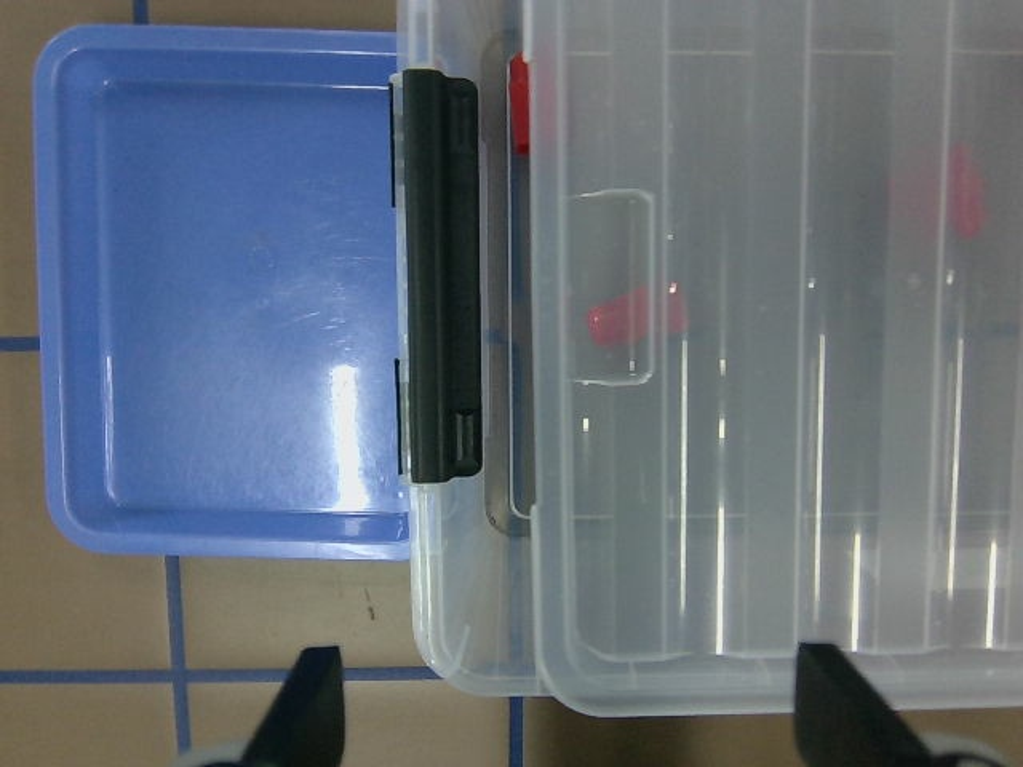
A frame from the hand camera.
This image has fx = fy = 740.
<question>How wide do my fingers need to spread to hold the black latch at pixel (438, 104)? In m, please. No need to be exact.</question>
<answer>0.03m</answer>
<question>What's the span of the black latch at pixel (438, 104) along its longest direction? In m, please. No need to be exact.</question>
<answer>0.17m</answer>
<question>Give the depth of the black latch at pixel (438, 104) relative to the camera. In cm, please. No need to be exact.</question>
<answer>31cm</answer>
